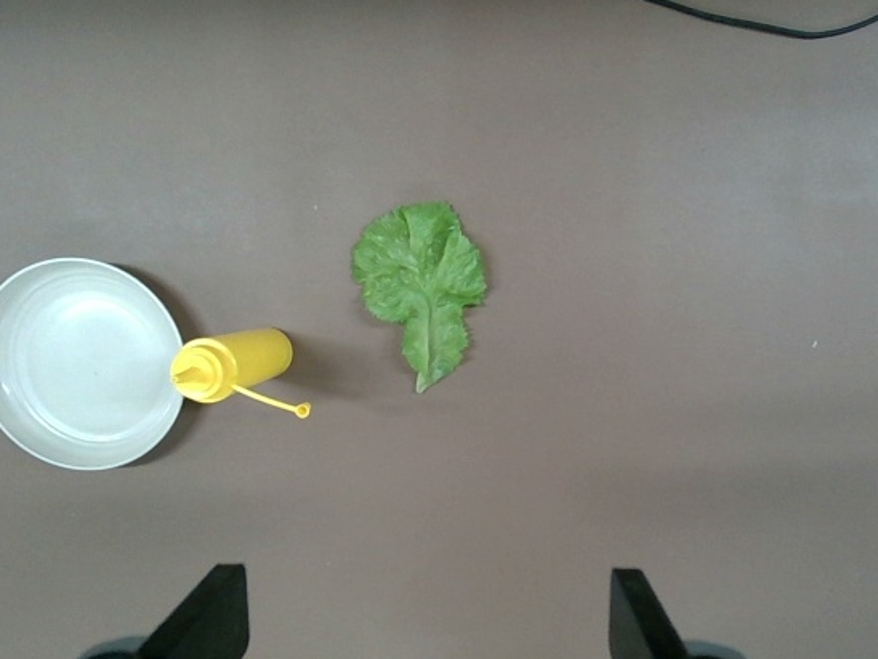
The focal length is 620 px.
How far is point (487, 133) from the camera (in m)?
0.561
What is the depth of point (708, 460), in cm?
59.6
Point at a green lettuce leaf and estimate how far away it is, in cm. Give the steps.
Pixel: (418, 273)
Endpoints: (385, 215), (465, 349)
Apparent size = √((465 - 385)² + (349 - 215)²) = 156 px
True size ≈ 14.2 cm
Depth = focal length · true size / apparent size = 620 · 14.2 / 156 = 56.4 cm
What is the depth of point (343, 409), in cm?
59.6
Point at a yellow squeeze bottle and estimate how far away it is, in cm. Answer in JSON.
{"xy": [217, 366], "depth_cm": 44.0}
